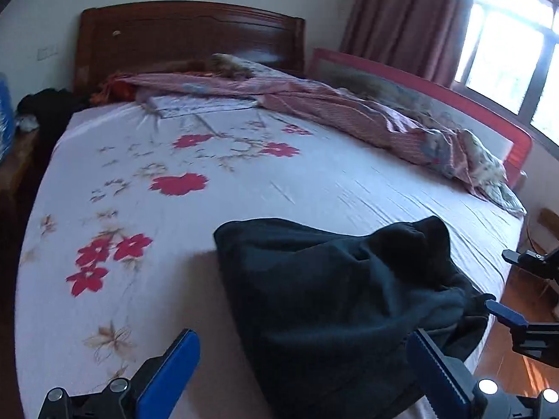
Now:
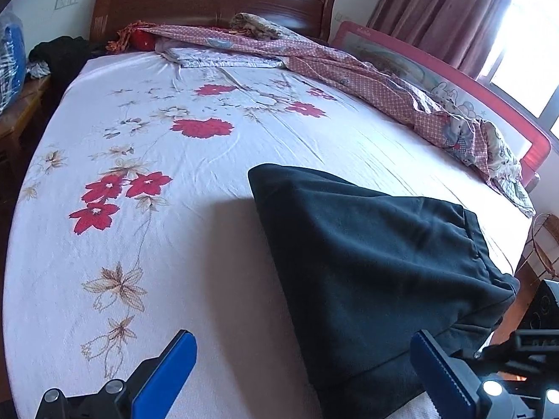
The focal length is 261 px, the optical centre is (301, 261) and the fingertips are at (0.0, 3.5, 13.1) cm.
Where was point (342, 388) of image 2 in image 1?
[306, 416]
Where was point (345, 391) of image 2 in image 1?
[310, 418]
